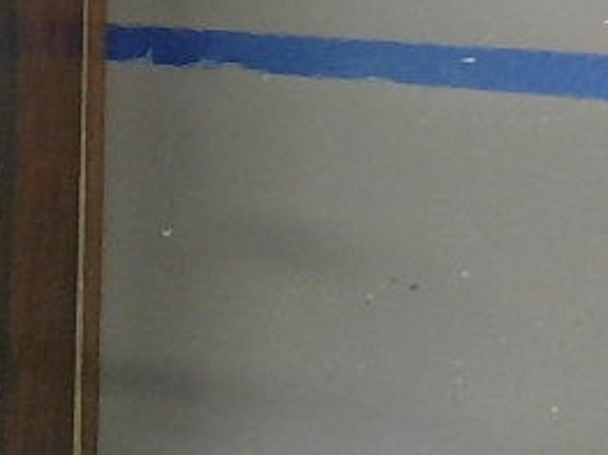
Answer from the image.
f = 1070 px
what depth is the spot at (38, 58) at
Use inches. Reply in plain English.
I'd estimate 9.2 inches.

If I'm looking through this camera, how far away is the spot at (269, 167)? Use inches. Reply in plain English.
Maybe 10.5 inches.

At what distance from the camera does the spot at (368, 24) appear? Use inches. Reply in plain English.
It's 10.0 inches away.

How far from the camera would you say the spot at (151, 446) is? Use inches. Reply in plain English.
11.5 inches.

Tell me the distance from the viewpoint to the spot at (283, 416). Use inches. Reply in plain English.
Around 11.1 inches.

